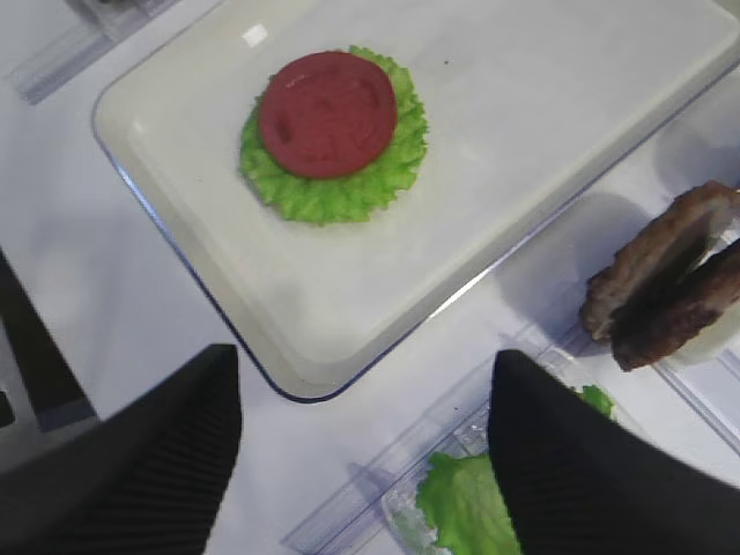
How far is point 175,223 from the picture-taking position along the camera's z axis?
35.6 cm

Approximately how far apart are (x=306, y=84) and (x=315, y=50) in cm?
5.4

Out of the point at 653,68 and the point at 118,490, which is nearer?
the point at 118,490

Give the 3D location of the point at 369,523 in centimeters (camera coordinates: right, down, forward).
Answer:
(-0.2, 13.8, 29.8)

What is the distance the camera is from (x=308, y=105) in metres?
0.337

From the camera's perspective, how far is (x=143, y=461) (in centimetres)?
7.2

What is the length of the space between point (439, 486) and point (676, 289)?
14.1 centimetres

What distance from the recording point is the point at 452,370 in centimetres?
31.4

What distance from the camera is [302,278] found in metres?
0.339

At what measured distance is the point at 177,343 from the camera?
0.338 m

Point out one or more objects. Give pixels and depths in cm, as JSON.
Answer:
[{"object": "meat patties", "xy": [670, 279], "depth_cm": 25.6}]

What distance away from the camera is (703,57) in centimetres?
34.1

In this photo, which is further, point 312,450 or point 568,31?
point 568,31

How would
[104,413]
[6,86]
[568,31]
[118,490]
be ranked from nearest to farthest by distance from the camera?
1. [118,490]
2. [104,413]
3. [568,31]
4. [6,86]

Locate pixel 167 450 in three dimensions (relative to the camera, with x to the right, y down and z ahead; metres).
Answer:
(-0.028, 0.026, 0.079)

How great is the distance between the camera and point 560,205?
327 millimetres

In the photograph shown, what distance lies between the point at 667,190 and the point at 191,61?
312mm

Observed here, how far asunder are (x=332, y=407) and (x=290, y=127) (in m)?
0.164
